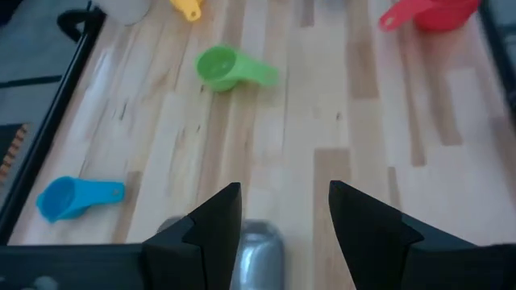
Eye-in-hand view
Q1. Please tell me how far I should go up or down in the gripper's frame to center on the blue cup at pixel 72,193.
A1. down: 15.7 centimeters

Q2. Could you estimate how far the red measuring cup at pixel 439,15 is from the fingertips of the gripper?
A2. around 39.5 centimeters

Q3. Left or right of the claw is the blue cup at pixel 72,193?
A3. left

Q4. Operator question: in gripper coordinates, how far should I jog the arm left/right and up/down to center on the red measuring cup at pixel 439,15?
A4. right: 23.5 centimeters, up: 10.5 centimeters

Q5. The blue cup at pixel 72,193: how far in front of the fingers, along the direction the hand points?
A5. around 26.9 centimeters

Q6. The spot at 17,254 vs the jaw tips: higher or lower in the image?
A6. lower

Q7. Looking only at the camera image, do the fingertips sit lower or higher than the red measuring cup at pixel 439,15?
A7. lower

